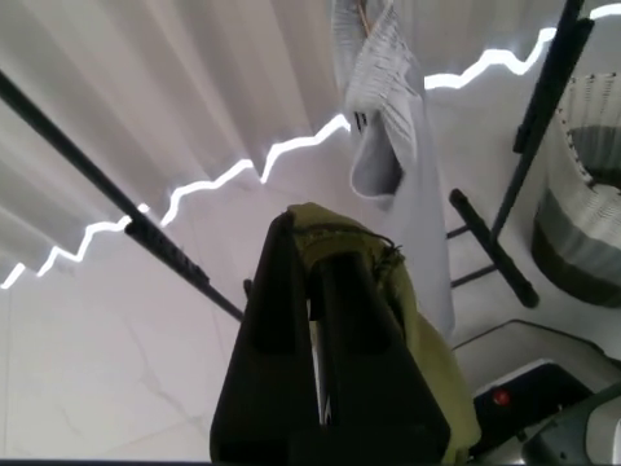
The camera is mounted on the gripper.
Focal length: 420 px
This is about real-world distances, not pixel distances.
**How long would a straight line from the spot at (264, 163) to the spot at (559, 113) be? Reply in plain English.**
The spot at (264, 163) and the spot at (559, 113) sit about 0.93 metres from each other.

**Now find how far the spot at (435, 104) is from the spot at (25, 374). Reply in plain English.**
The direct distance between the spot at (25, 374) and the spot at (435, 104) works out to 1.73 metres.

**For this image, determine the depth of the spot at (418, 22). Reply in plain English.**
Seen from the camera, the spot at (418, 22) lies at a depth of 1.33 metres.

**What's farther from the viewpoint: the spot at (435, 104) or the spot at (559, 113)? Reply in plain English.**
In this photo, of the spot at (435, 104) and the spot at (559, 113), the more distant one is the spot at (435, 104).

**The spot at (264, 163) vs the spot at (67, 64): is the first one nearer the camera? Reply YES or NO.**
NO

